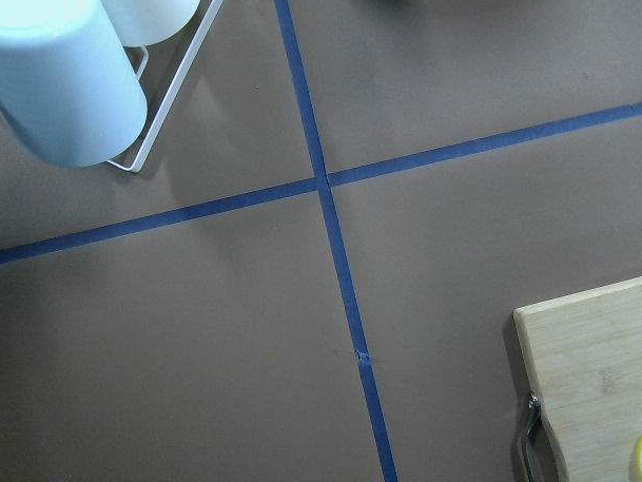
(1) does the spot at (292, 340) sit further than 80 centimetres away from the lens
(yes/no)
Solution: No.
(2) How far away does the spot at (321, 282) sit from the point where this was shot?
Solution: 36.8 centimetres.
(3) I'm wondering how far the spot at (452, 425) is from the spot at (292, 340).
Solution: 13.7 centimetres.
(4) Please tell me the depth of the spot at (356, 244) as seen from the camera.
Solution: 36.8 centimetres.
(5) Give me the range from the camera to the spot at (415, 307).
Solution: 36.8 centimetres.
